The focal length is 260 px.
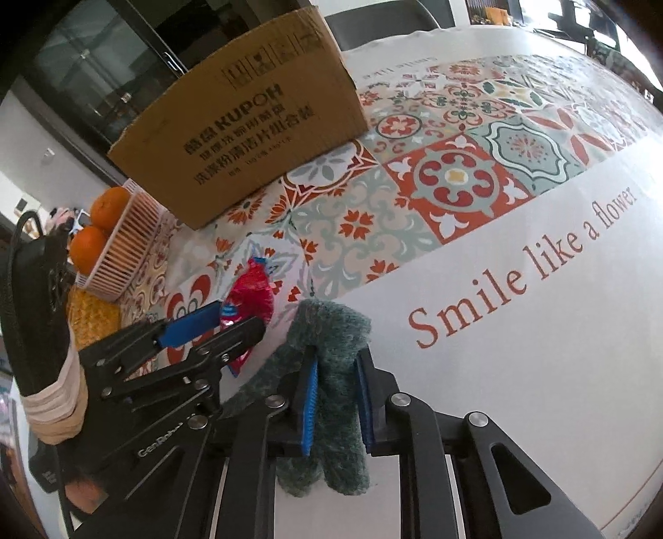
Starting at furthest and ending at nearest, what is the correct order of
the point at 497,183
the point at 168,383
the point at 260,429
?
the point at 497,183
the point at 168,383
the point at 260,429

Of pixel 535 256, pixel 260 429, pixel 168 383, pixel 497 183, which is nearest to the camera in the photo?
pixel 260 429

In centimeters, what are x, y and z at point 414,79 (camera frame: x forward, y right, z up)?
(26.1, 11.1, 29.1)

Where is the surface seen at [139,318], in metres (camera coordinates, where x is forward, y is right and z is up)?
(0.263, -0.258, -0.043)

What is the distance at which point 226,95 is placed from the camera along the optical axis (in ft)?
0.50

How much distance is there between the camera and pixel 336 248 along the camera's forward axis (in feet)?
0.61

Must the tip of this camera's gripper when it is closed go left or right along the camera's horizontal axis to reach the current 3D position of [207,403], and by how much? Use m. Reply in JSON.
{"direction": "left", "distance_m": 0.053}

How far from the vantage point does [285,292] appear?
189mm

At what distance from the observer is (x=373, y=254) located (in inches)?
6.86

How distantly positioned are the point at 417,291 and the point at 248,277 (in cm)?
10.5

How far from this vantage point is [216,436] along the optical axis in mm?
65

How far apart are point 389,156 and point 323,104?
0.255 ft

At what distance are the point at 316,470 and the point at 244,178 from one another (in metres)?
0.26

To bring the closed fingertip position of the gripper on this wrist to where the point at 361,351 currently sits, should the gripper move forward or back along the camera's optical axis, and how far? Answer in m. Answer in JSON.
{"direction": "back", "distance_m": 0.020}

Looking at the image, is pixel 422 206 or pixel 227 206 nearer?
pixel 422 206

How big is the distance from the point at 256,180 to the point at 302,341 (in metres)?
0.19

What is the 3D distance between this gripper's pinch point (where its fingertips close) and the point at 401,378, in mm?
41

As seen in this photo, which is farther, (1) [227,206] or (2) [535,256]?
(1) [227,206]

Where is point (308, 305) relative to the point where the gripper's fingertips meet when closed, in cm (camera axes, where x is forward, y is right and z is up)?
(0.0, -1.5, 2.6)

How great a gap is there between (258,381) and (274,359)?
0.056ft

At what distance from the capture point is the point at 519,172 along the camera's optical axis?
155 mm

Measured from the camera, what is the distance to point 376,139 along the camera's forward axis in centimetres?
22.4

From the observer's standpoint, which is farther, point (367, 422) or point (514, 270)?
point (514, 270)

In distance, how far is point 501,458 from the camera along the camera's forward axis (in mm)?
50

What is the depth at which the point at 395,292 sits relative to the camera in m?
0.16

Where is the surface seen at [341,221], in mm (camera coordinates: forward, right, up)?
(196, 5, 50)

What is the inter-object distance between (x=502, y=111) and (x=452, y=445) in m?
0.31
